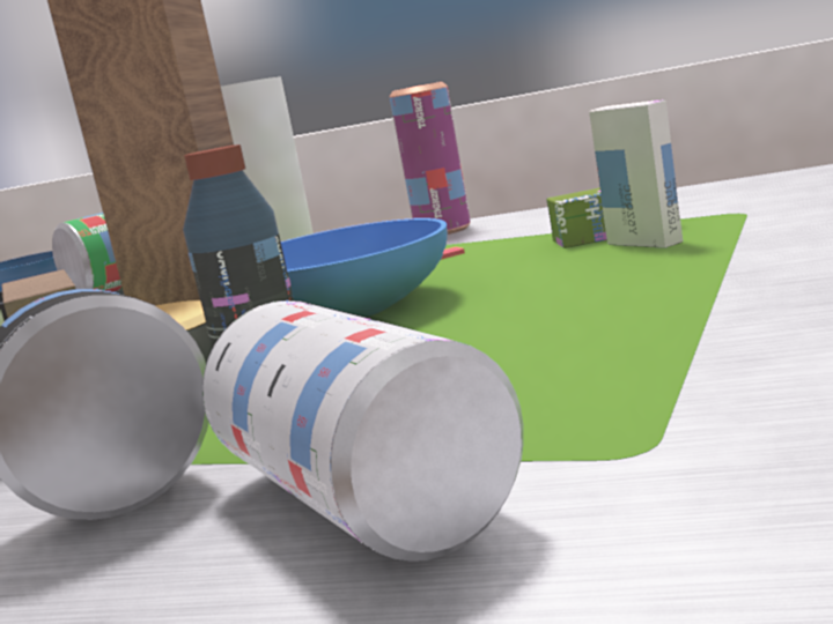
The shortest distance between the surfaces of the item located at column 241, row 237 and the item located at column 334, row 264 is 0.017 m.
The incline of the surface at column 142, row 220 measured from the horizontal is 90 degrees.
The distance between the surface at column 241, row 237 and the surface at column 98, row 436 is 0.164 m.
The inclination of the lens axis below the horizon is 13 degrees.
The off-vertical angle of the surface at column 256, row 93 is 0 degrees.
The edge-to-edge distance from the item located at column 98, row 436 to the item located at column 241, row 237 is 0.100 m.
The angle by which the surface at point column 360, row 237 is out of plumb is 13 degrees.
